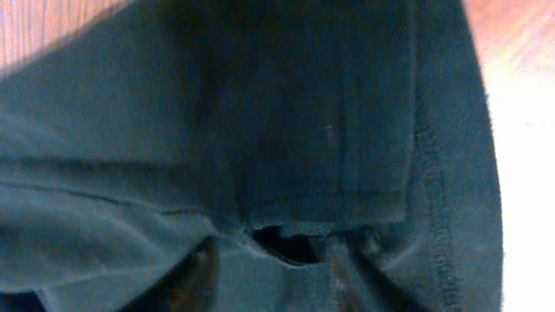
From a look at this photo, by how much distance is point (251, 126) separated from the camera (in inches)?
3.79

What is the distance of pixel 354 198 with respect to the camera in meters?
0.09

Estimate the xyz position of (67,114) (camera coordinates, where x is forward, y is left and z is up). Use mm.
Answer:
(128, 95, 18)

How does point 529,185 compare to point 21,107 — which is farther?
point 21,107

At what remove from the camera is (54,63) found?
11.9 centimetres

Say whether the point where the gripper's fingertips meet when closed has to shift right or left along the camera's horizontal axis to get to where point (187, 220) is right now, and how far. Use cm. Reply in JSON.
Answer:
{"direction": "left", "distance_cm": 3.4}

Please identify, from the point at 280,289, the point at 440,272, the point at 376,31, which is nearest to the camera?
the point at 376,31

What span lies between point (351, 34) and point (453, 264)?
3.29 inches

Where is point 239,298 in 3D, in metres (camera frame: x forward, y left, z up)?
(0.130, 0.016, -0.067)

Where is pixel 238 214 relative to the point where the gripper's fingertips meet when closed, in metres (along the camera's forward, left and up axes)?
(0.007, 0.013, 0.013)

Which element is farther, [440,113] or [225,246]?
[225,246]

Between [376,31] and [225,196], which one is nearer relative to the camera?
[376,31]

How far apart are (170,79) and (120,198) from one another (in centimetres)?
5.7

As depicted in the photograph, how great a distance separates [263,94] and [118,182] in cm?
7.9

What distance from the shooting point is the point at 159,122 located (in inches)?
4.39

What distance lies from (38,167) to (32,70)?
5.1cm

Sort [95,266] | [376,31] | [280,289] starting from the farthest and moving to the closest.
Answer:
[95,266]
[280,289]
[376,31]

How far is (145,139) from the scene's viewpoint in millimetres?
117

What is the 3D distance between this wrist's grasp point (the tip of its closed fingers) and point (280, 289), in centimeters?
3.3

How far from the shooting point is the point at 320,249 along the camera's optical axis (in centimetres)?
9.9

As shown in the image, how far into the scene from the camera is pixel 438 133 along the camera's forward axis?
8.0cm

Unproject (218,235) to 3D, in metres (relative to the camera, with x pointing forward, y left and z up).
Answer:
(0.111, 0.022, -0.032)

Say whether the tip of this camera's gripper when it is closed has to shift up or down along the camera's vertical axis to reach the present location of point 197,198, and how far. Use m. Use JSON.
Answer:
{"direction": "up", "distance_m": 0.018}

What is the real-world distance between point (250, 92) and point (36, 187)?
13.4cm

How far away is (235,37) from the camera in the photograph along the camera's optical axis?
89 mm

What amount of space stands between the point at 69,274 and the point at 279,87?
0.16 metres

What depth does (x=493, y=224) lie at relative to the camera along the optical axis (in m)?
0.09
